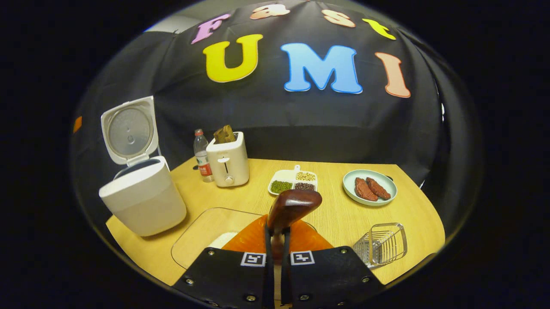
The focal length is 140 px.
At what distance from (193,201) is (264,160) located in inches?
15.87

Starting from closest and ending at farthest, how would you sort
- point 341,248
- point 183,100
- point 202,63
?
point 341,248, point 202,63, point 183,100

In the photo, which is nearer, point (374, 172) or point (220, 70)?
point (374, 172)

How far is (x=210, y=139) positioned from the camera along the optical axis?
0.70m

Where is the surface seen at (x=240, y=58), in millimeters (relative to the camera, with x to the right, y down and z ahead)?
(-172, -548, 493)

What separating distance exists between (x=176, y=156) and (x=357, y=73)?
1.21 meters

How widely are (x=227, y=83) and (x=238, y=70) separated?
0.303 ft

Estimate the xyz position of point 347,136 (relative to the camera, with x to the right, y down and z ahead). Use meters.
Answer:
(0.335, -0.110, 0.572)

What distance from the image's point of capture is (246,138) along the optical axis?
0.67m

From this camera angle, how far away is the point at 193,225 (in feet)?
0.93

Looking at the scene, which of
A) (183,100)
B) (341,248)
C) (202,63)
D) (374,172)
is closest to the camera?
(341,248)

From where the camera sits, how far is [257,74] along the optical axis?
53.4cm

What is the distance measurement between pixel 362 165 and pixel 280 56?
698 millimetres

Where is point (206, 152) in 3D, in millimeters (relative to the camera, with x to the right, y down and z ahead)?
(-226, -17, 412)

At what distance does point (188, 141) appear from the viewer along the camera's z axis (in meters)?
0.73

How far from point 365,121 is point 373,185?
13.59 inches

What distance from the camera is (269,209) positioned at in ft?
1.20

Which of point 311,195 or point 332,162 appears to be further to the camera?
point 332,162

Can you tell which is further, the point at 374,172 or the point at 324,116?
the point at 324,116

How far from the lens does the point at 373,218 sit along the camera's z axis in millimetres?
272

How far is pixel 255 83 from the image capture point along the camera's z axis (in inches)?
21.77

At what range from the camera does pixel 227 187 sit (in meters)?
0.48

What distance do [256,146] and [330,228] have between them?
530 millimetres
